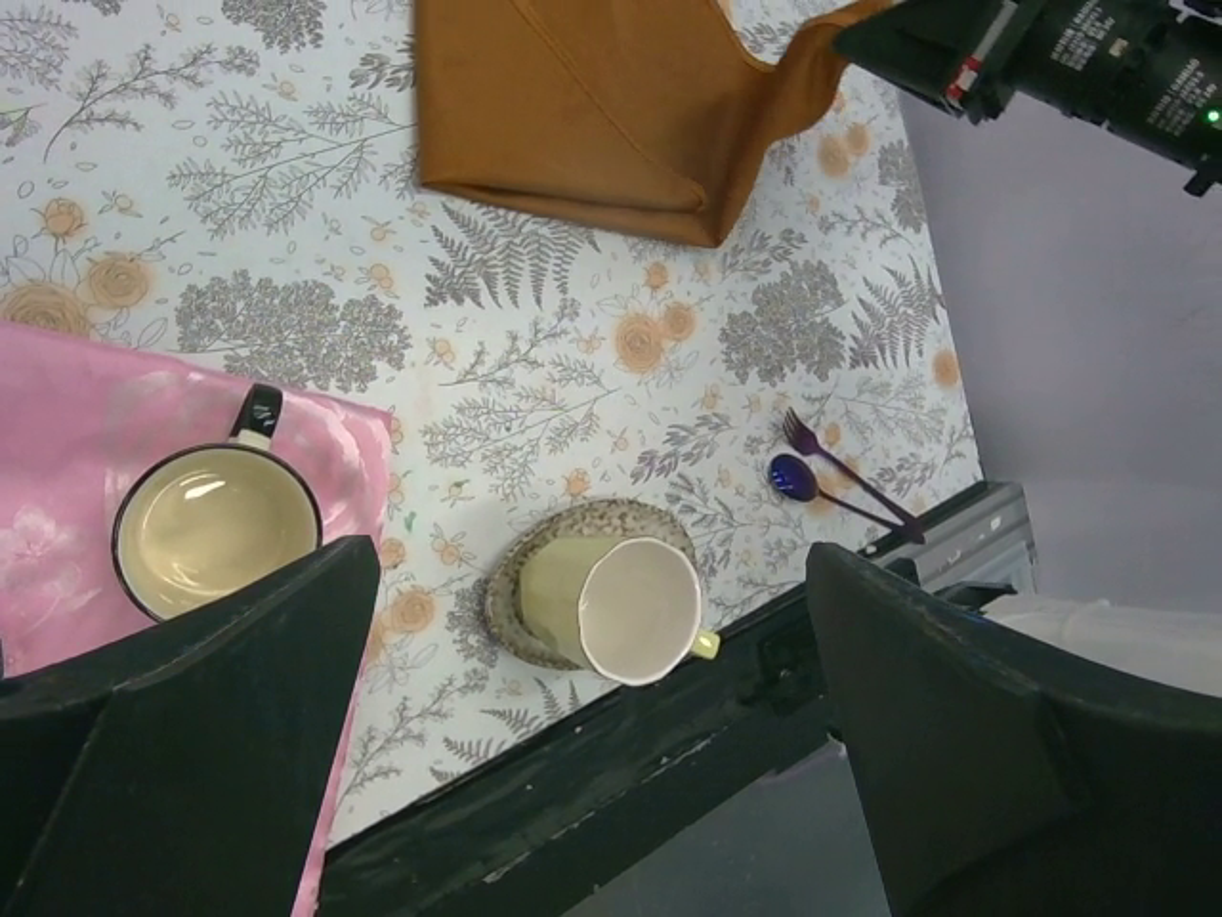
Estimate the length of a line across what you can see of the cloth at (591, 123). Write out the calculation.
Actual size ≈ 26.8 cm
Edges: (419, 123), (814, 123)
Apparent size = 814 - 419 = 395 px
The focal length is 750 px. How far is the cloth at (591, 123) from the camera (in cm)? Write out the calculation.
Distance = focal length × actual size / apparent size = 750 × 26.8 / 395 = 50.9 cm
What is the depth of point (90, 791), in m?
0.067
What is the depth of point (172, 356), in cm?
41.2
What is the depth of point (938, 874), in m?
0.093
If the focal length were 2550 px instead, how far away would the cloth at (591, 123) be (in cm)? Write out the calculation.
Distance = focal length × actual size / apparent size = 2550 × 26.8 / 395 = 173.0 cm
